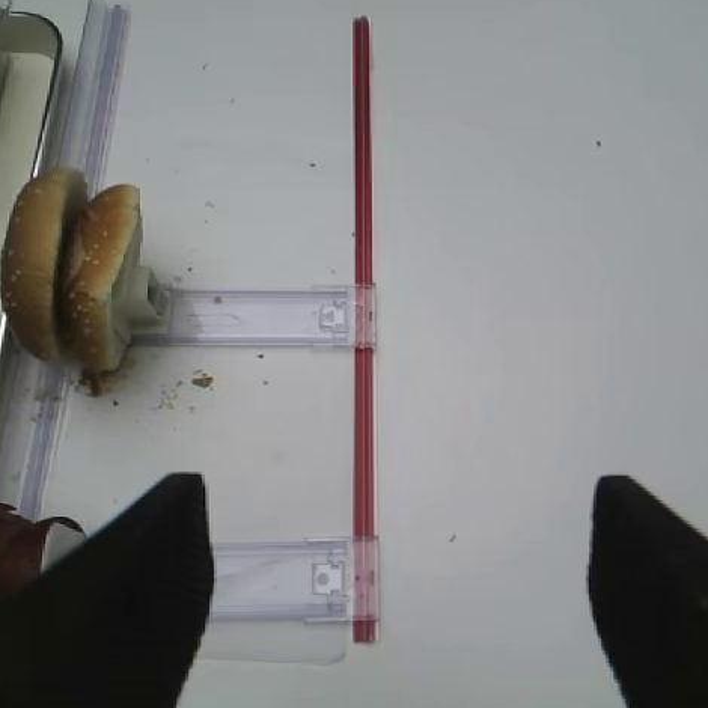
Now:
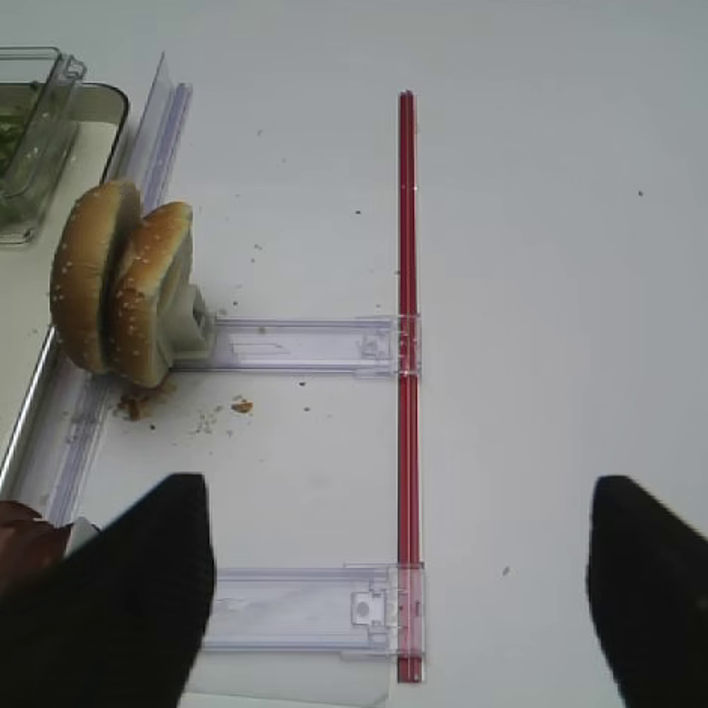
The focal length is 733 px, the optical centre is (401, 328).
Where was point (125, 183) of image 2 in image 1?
[69, 173]
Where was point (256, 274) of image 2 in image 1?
[210, 237]
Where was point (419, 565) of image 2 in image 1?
[374, 538]
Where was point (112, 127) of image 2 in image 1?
[47, 61]
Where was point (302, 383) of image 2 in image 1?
[260, 355]
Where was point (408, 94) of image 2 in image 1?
[364, 20]
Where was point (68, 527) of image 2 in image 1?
[45, 525]
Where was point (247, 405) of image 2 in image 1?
[208, 380]
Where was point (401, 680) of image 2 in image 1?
[356, 640]
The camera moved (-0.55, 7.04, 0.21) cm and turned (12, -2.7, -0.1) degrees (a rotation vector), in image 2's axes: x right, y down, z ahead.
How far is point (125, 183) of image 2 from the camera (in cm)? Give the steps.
In image 1: (69, 173)
Lens distortion: small
Without the rotation = (69, 173) rotated by (-12, 2.7, 0.1) degrees = (117, 330)
Shift in y = 330 − 183 = 147 px
Pixels from centre = 330 − 328 = 2 px
Depth = (focal length × move down − pixels from centre × move ahead) ÷ shift = (733 × 7.04 − 2 × 0.21) ÷ 147 = (5160.32 − 0.42) ÷ 147 = 5159.9 ÷ 147 = 35.1 cm
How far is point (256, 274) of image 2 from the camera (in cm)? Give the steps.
In image 1: (210, 237)
Lens distortion: small
Without the rotation = (210, 237) rotated by (-12, 2.7, 0.1) degrees = (247, 391)
Shift in y = 391 − 274 = 117 px
Pixels from centre = 391 − 328 = 63 px
Depth = (focal length × move down − pixels from centre × move ahead) ÷ shift = (733 × 7.04 − 63 × 0.21) ÷ 117 = (5160.32 − 13.23) ÷ 117 = 5147.09 ÷ 117 = 44.0 cm
